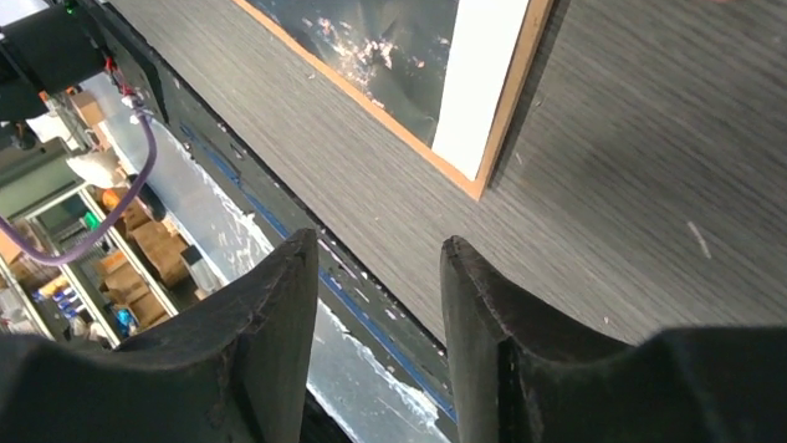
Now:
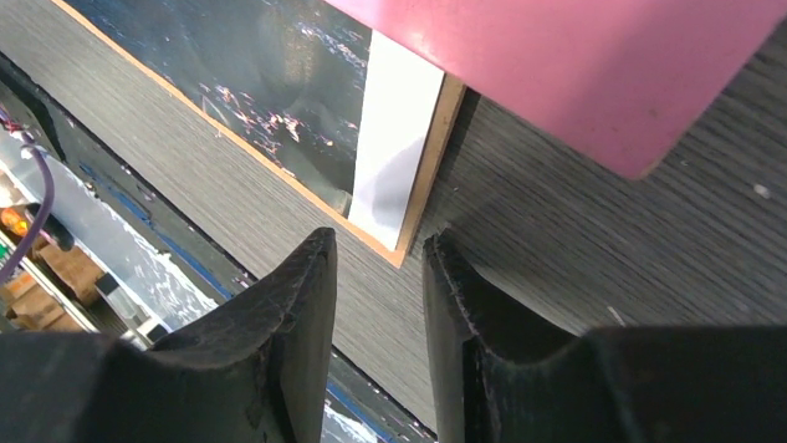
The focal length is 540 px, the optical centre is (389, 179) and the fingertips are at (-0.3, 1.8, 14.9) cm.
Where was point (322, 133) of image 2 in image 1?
[415, 55]
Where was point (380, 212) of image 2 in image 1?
[462, 136]
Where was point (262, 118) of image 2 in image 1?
[359, 48]
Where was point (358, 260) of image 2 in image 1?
[435, 199]
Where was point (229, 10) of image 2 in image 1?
out of view
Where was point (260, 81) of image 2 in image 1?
[360, 7]
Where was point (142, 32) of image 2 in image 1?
out of view
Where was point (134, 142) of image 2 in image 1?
[233, 96]
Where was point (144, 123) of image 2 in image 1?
[244, 74]
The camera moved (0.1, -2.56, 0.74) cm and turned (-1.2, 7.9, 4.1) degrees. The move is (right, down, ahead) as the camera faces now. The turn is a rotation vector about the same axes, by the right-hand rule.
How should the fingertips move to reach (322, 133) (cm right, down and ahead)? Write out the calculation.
In image 1: (415, 55)
Lens distortion: small
With the camera's turn undone = (415, 55) rotated by (1.2, -7.9, -4.1) degrees = (331, 44)
Disparity in y = 44 − 133 = -89 px
Pixels from centre = 44 − 179 = -135 px
Depth = (focal length × move down − pixels from centre × move ahead) / disparity = (540 × (-2.56) − (-135) × 0.74) / (-89) = (-1382.4 − (-99.9)) / (-89) = -1282.5 / (-89) = 14.4 cm
Right of the camera = (x − centre x) × depth / focal length = (322 − 389) × 14.4 / 540 = -1.8 cm
Down from the camera = (y − centre y) × depth / focal length = (133 − 179) × 14.4 / 540 = -1.2 cm
From the fingertips = (right, down, depth) − fingertips = (-1.8, -1.2, 14.4) − (-0.3, 1.8, 14.9) = (-1.5, -3.0, -0.5) cm
If I closed now, would that point be between the fingertips? no
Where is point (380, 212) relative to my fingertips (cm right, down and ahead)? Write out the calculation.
In image 1: (462, 136)
Lens distortion: small
With the camera's turn undone = (462, 136) rotated by (1.2, -7.9, -4.1) degrees = (384, 123)
Disparity in y = 123 − 212 = -89 px
Pixels from centre = 123 − 179 = -56 px
Depth = (focal length × move down − pixels from centre × move ahead) / disparity = (540 × (-2.56) − (-56) × 0.74) / (-89) = (-1382.4 − (-41.44)) / (-89) = -1340.96 / (-89) = 15.1 cm
Right of the camera = (x − centre x) × depth / focal length = (380 − 389) × 15.1 / 540 = -0.3 cm
Down from the camera = (y − centre y) × depth / focal length = (212 − 179) × 15.1 / 540 = 0.9 cm
From the fingertips = (right, down, depth) − fingertips = (-0.3, 0.9, 15.1) − (-0.3, 1.8, 14.9) = (0.0, -0.9, 0.2) cm
If I closed now, would that point be between the fingertips? maybe
